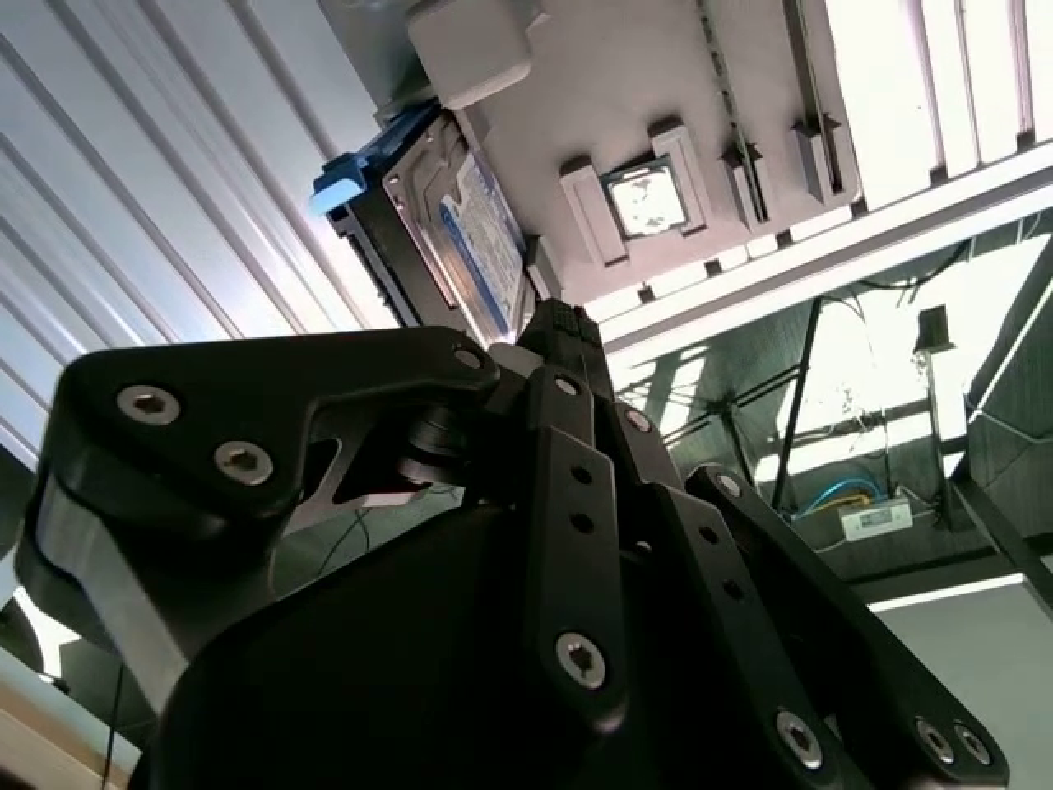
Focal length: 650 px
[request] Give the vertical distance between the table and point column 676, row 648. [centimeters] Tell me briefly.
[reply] Relative to the table, the height of point column 676, row 648 is 30.0 cm.
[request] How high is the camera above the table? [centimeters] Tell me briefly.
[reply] The lens's height over the table is 35.1 cm.
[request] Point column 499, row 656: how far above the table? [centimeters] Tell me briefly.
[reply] Point column 499, row 656 is 30.8 cm above the table.
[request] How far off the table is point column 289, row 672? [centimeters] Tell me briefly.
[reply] Relative to the table, the height of point column 289, row 672 is 31.6 cm.
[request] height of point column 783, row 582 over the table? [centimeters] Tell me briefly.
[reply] Relative to the table, the height of point column 783, row 582 is 27.8 cm.
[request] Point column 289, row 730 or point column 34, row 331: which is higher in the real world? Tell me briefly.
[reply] Of point column 289, row 730 and point column 34, row 331, point column 289, row 730 is higher.
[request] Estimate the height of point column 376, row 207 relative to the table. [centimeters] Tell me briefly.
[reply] Relative to the table, the height of point column 376, row 207 is 15.7 cm.
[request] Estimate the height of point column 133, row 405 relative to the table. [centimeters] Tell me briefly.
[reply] Point column 133, row 405 is 29.1 cm above the table.
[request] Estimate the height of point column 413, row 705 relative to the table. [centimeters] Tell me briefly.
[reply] Relative to the table, the height of point column 413, row 705 is 31.6 cm.
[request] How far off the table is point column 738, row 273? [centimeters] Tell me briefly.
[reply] Point column 738, row 273 is 0.0 cm above the table.
